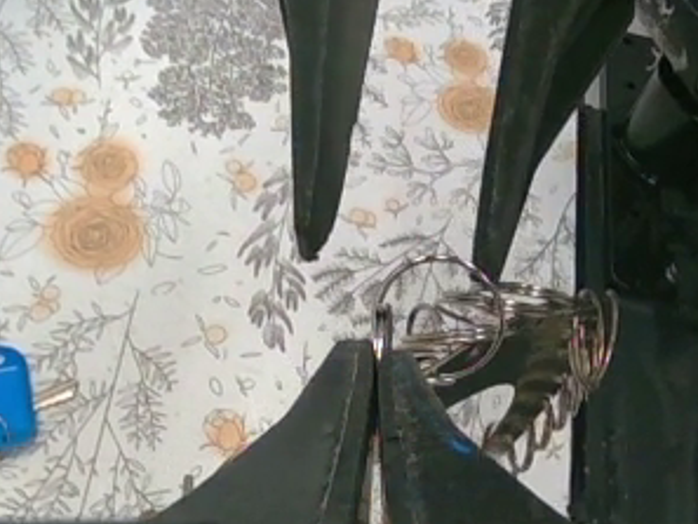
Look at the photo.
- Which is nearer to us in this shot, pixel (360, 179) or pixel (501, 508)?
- pixel (501, 508)
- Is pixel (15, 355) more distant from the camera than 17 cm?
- yes
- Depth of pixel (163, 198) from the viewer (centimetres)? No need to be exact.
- 46 cm
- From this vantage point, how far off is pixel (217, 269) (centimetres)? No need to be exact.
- 44 cm
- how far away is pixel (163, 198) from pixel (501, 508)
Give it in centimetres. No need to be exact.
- 39 cm
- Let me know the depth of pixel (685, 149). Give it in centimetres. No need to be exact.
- 48 cm
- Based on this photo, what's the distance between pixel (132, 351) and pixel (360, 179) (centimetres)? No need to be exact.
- 15 cm
